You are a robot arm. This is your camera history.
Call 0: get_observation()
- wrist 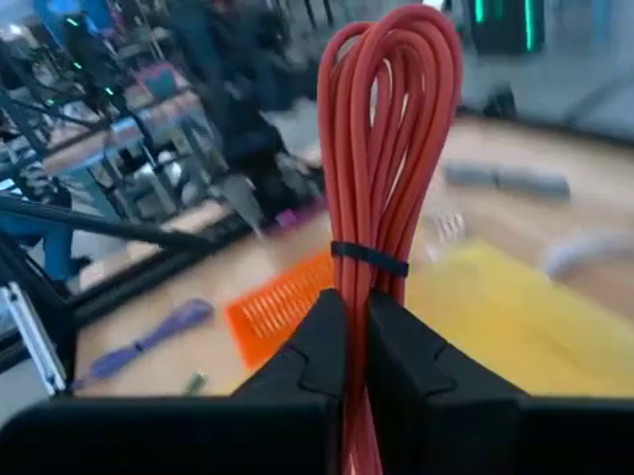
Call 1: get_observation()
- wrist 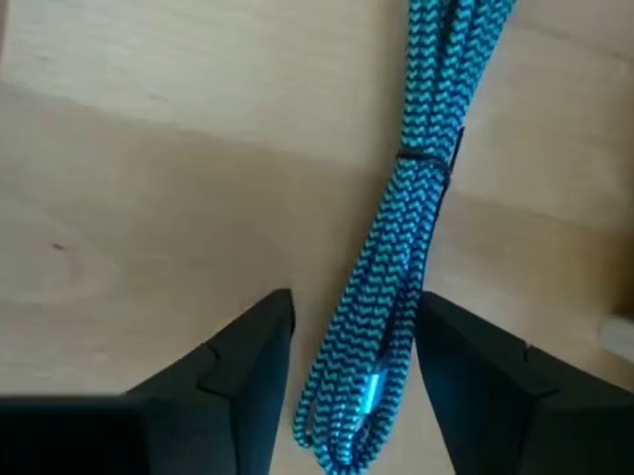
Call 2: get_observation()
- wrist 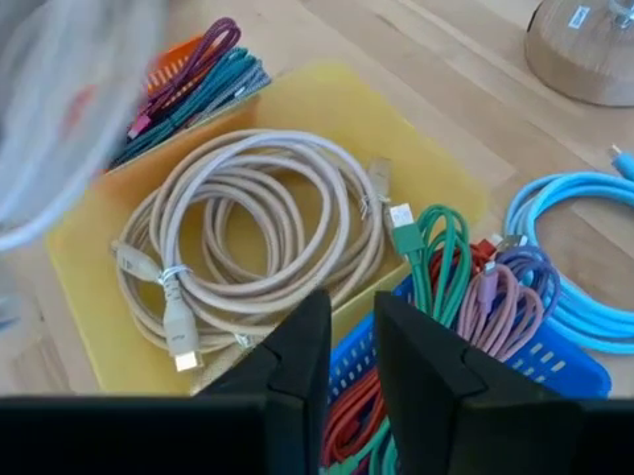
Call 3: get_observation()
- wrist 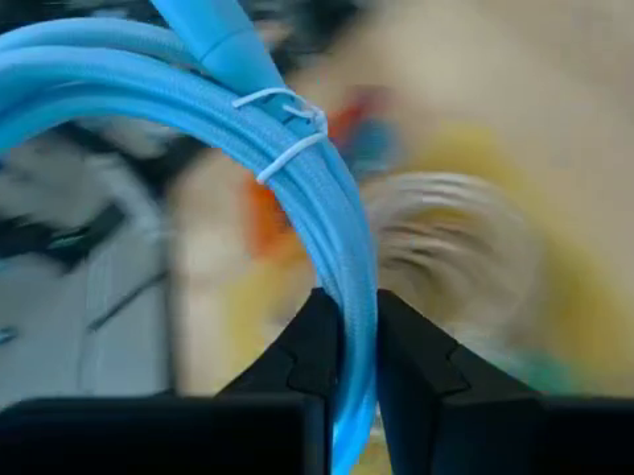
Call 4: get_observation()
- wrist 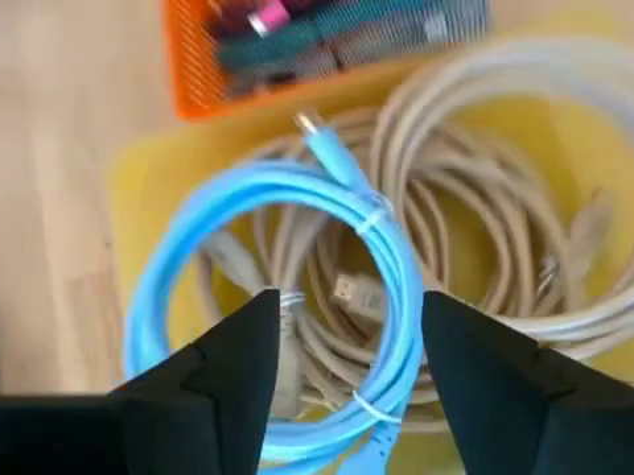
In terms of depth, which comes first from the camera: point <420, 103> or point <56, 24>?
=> point <420, 103>
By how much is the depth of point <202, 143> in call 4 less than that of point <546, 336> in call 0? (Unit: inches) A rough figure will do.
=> 6 inches
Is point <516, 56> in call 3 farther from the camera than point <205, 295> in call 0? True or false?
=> false
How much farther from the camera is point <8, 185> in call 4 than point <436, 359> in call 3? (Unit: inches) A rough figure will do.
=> 9 inches
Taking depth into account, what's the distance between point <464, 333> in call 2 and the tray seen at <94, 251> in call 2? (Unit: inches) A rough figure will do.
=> 11 inches
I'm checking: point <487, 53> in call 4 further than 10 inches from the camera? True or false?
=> false
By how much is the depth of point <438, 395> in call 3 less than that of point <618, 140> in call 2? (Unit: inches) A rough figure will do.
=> 12 inches
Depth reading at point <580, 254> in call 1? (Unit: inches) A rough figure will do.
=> 5 inches
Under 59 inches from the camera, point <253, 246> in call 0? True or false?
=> true
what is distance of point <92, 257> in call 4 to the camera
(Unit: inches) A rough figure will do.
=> 11 inches
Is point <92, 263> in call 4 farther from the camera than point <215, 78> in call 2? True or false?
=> false
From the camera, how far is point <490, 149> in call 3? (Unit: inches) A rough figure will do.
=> 14 inches
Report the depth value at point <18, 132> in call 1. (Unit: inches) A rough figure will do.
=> 4 inches
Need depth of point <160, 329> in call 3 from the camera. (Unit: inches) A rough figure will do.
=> 21 inches
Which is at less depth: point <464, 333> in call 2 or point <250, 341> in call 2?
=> point <464, 333> in call 2
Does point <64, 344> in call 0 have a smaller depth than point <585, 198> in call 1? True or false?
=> false
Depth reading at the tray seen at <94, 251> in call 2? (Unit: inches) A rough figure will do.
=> 13 inches
